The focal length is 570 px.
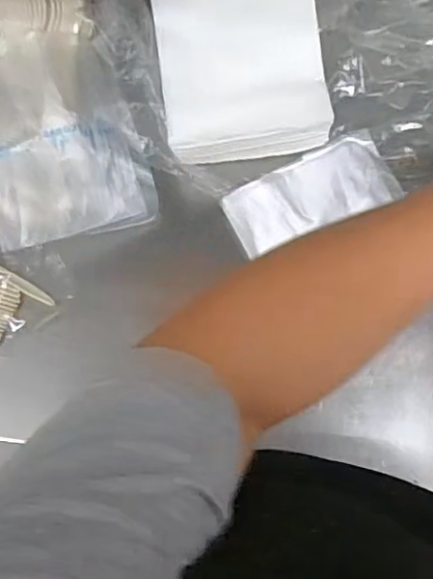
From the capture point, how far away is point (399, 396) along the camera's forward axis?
44.9 centimetres

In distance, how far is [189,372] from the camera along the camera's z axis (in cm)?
23.1

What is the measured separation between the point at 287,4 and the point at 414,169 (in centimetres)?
16.4

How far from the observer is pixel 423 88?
512mm

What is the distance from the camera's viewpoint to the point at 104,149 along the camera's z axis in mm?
495

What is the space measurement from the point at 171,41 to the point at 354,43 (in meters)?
0.156

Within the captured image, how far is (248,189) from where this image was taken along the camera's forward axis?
495 millimetres

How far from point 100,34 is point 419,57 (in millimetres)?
266

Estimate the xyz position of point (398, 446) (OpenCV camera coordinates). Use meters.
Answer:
(0.148, 0.128, 0.442)

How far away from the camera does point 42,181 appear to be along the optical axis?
0.483 metres

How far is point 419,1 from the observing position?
1.687ft

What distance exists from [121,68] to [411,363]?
1.100 ft

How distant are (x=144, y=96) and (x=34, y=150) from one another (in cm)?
9.9

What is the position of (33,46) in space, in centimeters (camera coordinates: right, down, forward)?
(-14.2, -18.5, 50.2)

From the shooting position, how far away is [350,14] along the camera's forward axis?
20.49 inches

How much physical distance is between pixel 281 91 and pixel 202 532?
0.383m

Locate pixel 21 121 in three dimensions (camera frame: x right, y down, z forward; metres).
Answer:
(-0.148, -0.124, 0.482)

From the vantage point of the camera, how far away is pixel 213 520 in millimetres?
198
